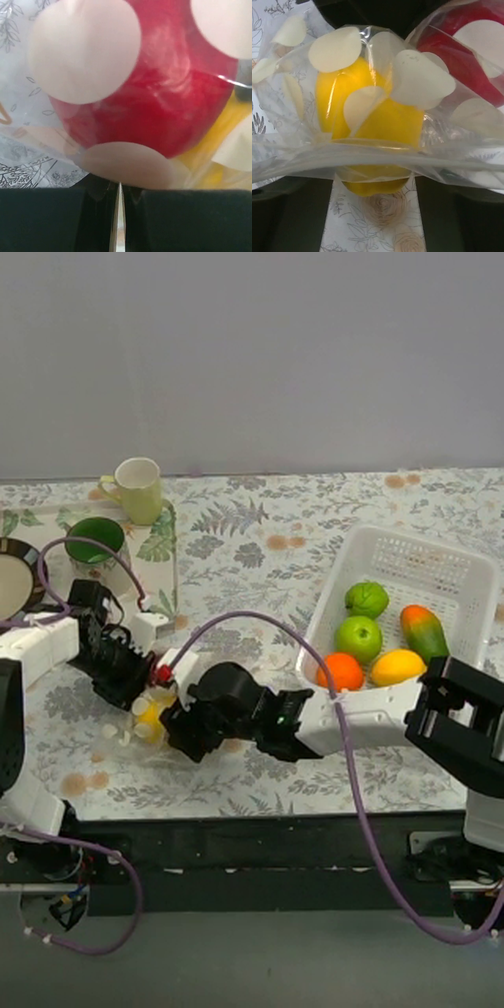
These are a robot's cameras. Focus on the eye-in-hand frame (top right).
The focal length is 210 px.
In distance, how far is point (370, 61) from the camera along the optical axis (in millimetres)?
106

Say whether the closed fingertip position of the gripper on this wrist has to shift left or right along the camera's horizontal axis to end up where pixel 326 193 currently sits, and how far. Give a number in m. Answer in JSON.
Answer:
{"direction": "left", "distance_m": 0.025}

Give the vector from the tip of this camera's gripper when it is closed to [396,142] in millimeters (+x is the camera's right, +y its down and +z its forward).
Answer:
(12, -13, -43)

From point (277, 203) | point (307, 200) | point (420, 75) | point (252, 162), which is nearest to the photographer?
point (277, 203)

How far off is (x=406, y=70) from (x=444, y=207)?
64mm

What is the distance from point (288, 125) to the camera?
185 mm

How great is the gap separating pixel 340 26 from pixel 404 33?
41 millimetres

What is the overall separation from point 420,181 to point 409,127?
3.1cm

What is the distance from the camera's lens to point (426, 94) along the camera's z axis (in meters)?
0.10

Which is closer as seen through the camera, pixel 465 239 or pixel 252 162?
pixel 465 239

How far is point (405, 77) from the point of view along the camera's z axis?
0.337ft

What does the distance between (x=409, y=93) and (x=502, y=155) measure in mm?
112

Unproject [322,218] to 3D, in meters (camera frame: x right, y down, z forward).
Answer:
(-0.028, 0.046, 0.101)

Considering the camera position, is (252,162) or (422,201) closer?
(422,201)

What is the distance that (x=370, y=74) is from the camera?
4.16 inches

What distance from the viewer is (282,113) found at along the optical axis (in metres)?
0.19

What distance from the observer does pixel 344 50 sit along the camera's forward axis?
0.11 metres

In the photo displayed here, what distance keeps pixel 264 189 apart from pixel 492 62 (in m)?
0.18

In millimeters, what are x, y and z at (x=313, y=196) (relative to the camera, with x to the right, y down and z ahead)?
(-28, 31, 88)

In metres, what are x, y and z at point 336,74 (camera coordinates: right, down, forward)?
(-0.022, -0.026, 0.106)

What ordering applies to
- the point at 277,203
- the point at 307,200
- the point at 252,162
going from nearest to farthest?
the point at 277,203
the point at 307,200
the point at 252,162

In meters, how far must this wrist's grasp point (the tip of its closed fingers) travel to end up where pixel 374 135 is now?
0.05

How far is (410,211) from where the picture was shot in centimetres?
17.2

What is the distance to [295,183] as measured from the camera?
87 millimetres

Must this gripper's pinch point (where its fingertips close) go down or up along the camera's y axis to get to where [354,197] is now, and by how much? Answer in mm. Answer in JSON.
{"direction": "down", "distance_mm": 41}

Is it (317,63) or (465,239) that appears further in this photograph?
(317,63)
